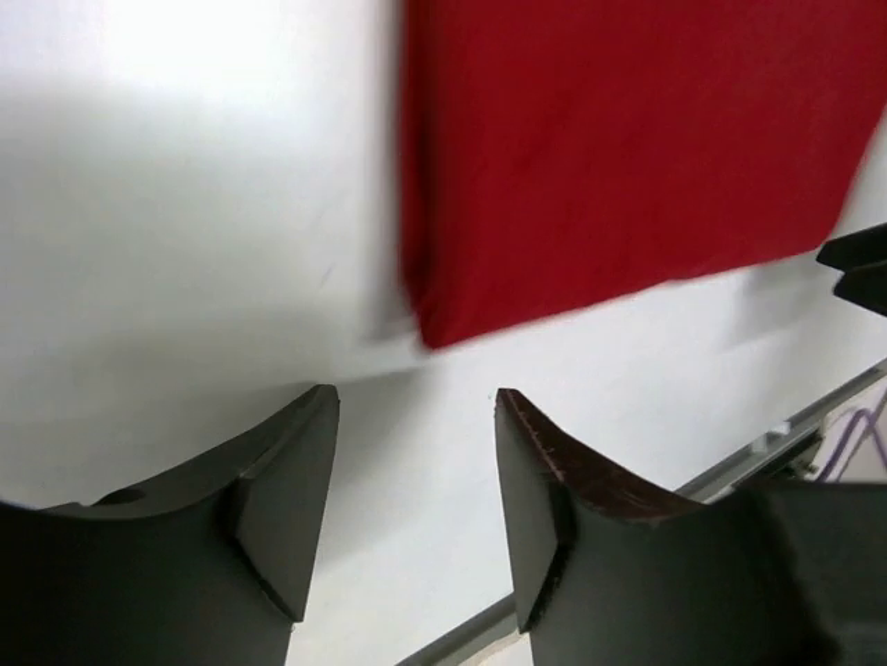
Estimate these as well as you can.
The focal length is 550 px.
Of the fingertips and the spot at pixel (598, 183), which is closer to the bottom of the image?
the fingertips
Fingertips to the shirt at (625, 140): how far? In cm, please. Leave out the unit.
10.6
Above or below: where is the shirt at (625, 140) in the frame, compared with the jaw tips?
above
